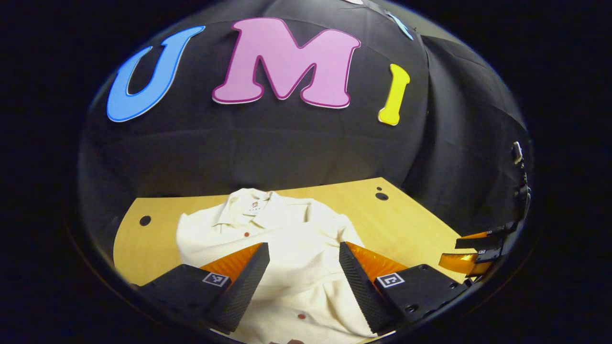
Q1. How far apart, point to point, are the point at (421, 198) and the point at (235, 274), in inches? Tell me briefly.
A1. approx 34.3 in

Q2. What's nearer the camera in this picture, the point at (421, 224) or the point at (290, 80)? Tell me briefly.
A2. Looks like the point at (290, 80).

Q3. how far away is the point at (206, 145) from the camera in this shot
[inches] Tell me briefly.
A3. Roughly 12.4 in from the viewpoint.

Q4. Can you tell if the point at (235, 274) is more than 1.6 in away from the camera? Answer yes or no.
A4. Yes.

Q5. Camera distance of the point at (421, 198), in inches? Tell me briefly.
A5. Roughly 25.0 in from the viewpoint.

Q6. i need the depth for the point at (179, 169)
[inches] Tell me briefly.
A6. Looks like 12.6 in.

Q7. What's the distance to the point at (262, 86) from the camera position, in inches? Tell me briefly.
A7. Roughly 10.8 in from the viewpoint.

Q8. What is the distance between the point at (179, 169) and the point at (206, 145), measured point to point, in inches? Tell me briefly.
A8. Approximately 5.0 in.

